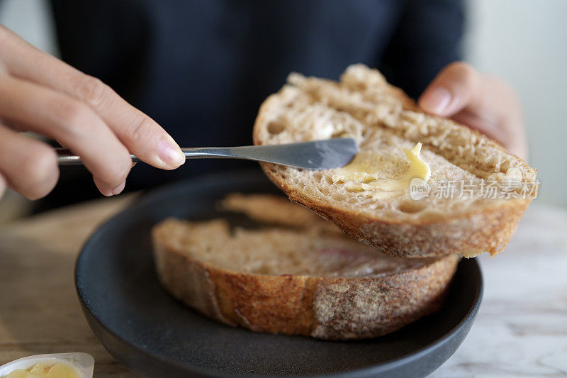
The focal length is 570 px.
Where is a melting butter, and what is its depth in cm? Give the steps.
Location: (378, 181)
Edge pixels: (332, 181), (430, 169)
Span in pixels = √((430 - 332)² + (181 - 169)²) = 99 px
True span ≈ 4.3 cm
Depth = focal length · true span / span in pixels = 570 · 4.3 / 99 = 24.8 cm
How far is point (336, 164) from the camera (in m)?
0.26
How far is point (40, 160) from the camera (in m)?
0.20
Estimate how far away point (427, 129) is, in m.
0.28
